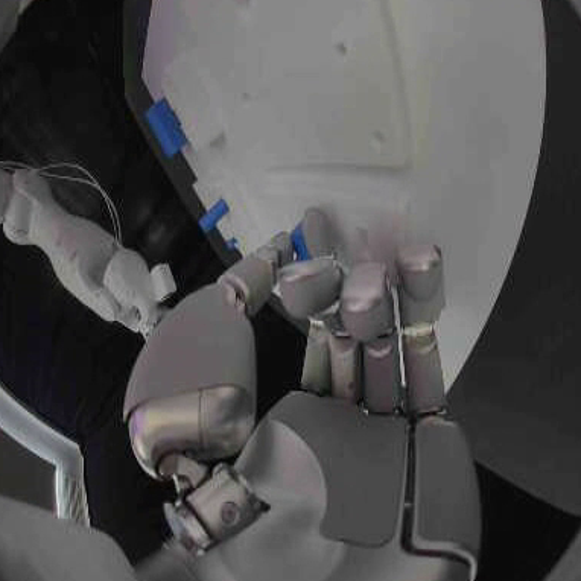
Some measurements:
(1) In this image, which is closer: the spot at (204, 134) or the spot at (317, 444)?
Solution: The spot at (317, 444).
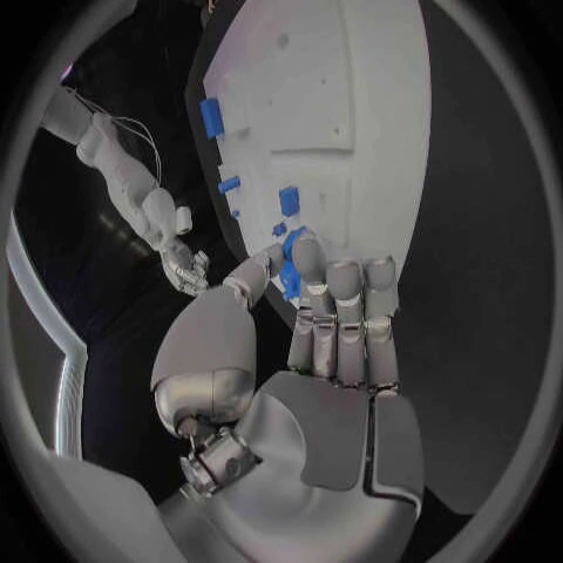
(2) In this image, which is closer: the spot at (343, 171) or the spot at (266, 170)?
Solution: The spot at (343, 171).
